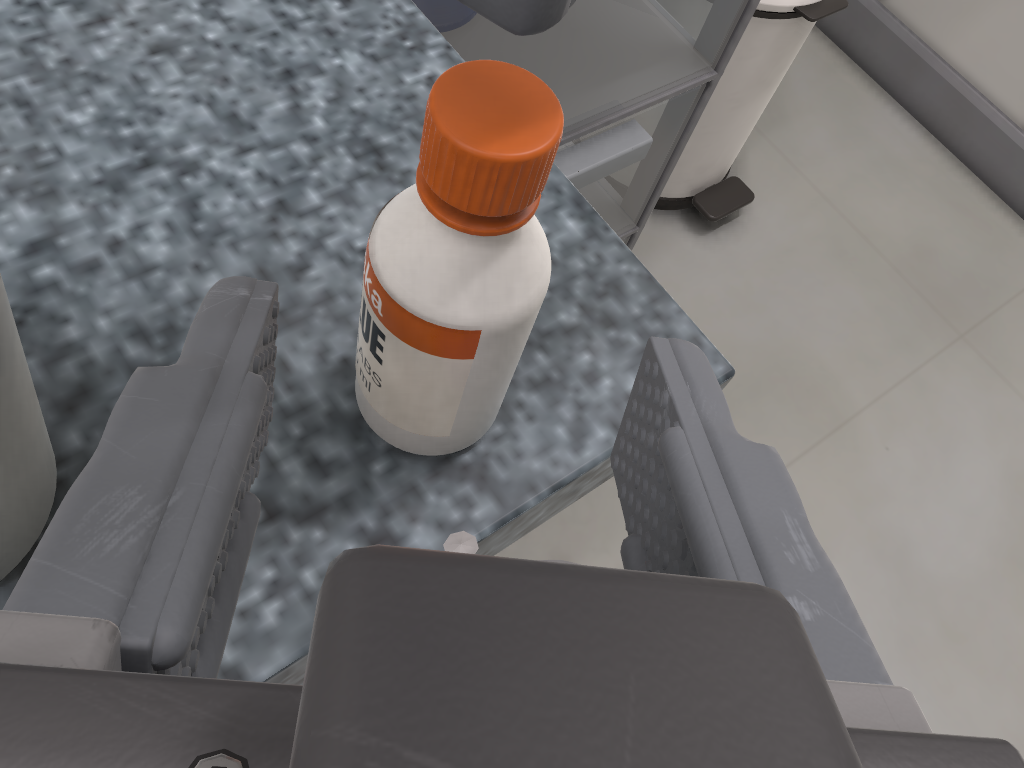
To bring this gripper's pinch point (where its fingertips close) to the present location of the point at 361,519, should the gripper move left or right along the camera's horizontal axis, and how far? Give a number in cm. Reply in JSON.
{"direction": "left", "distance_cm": 2.5}

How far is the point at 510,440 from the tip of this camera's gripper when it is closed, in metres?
0.065

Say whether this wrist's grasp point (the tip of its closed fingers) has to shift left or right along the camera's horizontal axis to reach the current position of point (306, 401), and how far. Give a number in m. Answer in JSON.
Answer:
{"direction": "left", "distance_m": 0.040}

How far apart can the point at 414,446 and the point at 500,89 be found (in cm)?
9.2

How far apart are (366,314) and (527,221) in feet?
0.141

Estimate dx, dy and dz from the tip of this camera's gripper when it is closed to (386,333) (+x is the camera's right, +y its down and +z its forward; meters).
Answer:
(-0.015, -0.008, 0.014)

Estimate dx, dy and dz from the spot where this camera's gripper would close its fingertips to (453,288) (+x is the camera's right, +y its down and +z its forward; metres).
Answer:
(-0.001, -0.016, 0.000)

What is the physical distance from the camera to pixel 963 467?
1179 millimetres

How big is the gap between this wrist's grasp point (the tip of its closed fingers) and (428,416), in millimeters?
36

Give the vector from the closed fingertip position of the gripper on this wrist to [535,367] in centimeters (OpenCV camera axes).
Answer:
(1.6, -0.3, 7.4)

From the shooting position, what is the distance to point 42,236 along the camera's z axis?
8.75 inches

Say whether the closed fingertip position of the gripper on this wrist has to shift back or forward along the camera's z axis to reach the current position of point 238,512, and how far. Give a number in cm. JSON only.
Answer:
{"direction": "back", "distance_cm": 2.9}

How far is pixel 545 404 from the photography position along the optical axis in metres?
0.228

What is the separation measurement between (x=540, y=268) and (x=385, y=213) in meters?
0.031

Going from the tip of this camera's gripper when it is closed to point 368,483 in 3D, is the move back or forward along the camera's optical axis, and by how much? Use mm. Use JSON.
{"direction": "forward", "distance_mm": 50}

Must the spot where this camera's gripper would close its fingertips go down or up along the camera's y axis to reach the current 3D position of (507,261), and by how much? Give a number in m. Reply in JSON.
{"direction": "up", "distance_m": 0.021}

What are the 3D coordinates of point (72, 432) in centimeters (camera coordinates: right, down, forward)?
(-9.9, 1.1, 20.0)

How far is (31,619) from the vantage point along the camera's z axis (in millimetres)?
81

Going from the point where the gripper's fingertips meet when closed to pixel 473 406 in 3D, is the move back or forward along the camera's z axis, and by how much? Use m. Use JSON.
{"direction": "forward", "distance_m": 0.034}

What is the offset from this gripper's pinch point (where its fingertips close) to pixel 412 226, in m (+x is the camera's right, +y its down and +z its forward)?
(-0.008, -0.027, 0.000)
